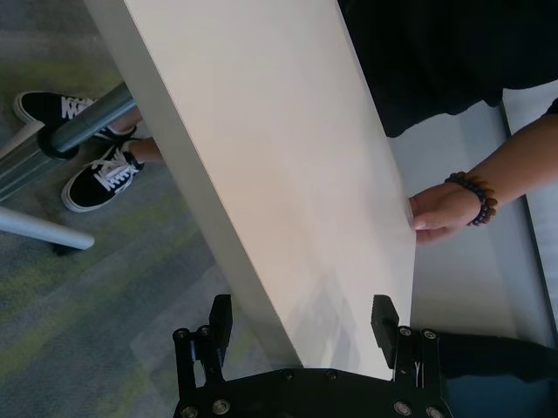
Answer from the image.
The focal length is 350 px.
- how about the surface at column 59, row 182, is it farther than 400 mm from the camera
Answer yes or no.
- Yes
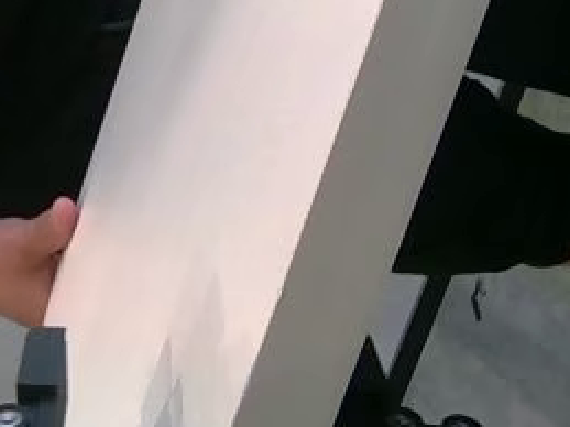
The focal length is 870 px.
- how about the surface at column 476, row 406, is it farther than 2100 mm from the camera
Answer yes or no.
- No
